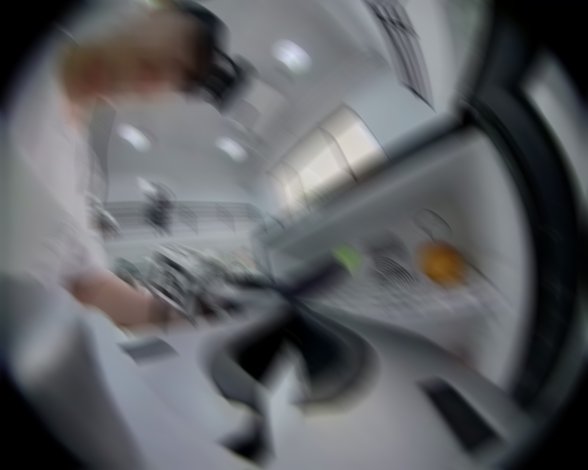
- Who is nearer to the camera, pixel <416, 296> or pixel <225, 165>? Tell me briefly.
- That would be pixel <416, 296>.
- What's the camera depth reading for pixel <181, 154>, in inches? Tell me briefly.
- 137.4 in, roughly.
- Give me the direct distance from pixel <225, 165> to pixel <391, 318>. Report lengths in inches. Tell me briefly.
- My estimate is 234.6 in.
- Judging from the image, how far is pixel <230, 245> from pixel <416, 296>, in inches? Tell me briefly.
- Just about 213.8 in.
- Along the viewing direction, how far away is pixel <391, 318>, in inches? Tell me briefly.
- It's about 5.5 in away.
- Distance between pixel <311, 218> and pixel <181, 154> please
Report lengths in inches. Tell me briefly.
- It comes to 225.2 in.
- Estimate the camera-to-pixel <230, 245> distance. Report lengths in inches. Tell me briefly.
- 193.4 in from the camera.
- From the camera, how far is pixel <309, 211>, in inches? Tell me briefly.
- 7.6 in from the camera.
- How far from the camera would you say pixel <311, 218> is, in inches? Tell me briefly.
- Roughly 7.5 in from the viewpoint.
